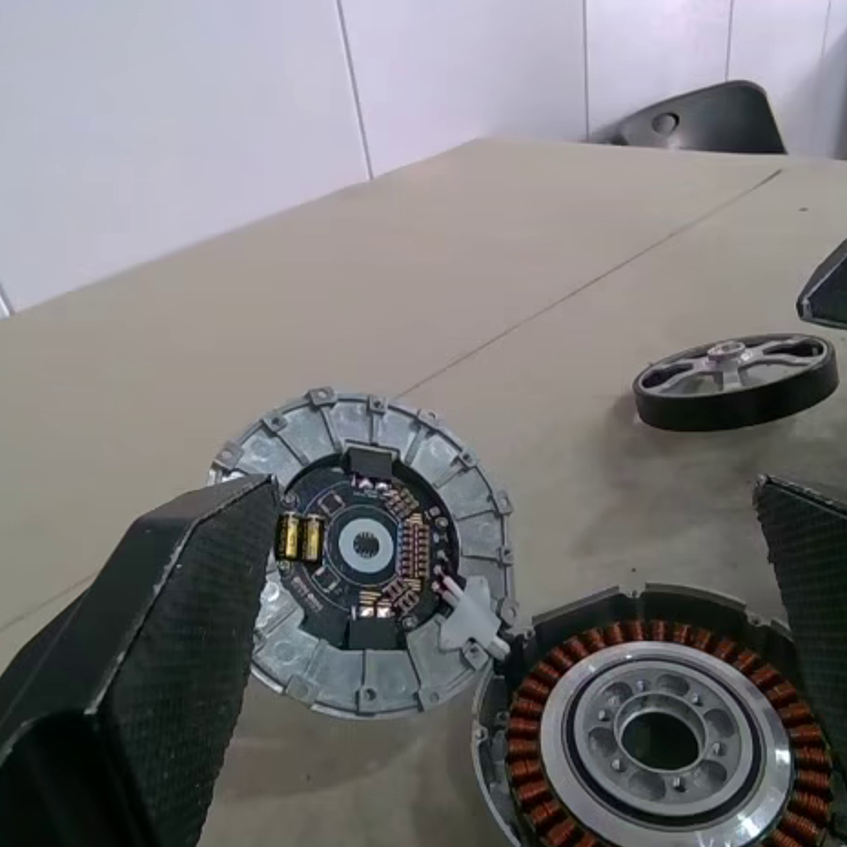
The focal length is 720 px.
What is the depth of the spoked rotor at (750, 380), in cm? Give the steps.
Physical size: about 6.5 cm
Opposite edges: (634, 398), (837, 368)
Size in pixels = sqrt((837 - 634)^2 + (398 - 368)^2) = 205 px
Distance = focal length * physical size / size in pixels = 720 * 6.5 / 205 = 22.8 cm
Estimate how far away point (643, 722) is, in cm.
12.8
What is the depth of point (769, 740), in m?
0.117
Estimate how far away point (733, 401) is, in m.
0.220
